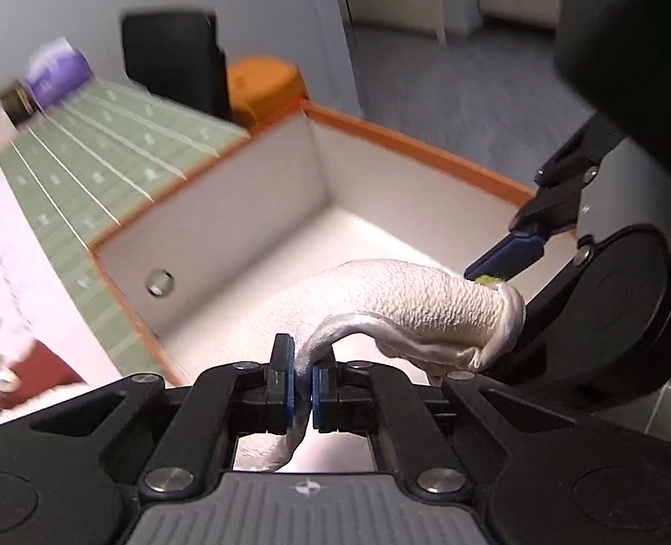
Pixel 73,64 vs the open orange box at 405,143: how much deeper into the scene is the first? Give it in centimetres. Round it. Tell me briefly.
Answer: With the open orange box at 405,143 set to zero depth, pixel 73,64 sits at 54 cm.
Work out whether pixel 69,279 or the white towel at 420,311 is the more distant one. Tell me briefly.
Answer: Comparing pixel 69,279 with the white towel at 420,311, the object at greater depth is pixel 69,279.
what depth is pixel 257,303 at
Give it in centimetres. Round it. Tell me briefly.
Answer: The camera sees pixel 257,303 at a depth of 38 cm.
